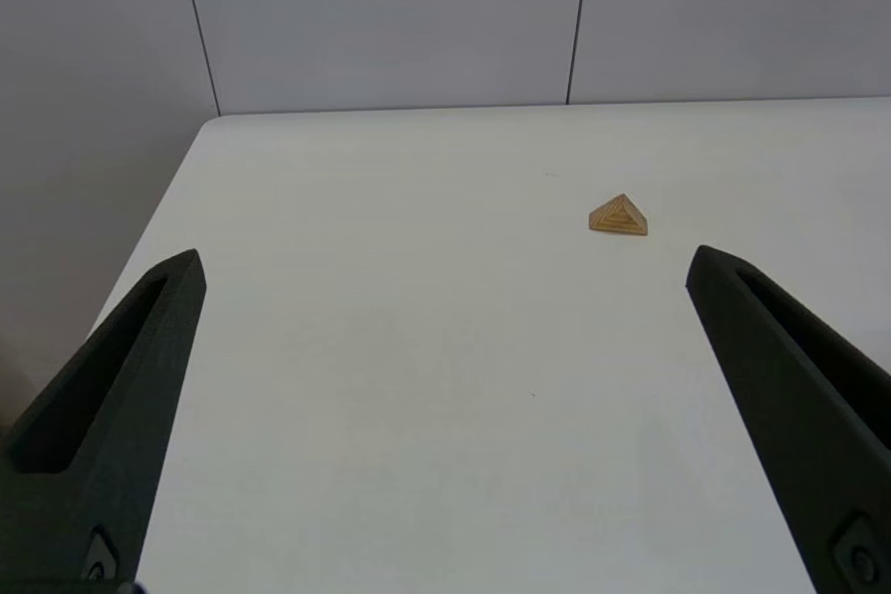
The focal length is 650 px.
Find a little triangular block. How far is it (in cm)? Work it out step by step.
Location: (618, 217)
Edges: (593, 211), (644, 215)
Apparent span = sqrt((644 - 593)**2 + (215 - 211)**2) = 51 px
Real span ~ 4.2 cm
Distance = focal length * real span / apparent span = 650 * 4.2 / 51 = 53.5 cm
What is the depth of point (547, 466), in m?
0.37
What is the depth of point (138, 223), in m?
0.84
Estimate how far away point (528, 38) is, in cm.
67.1
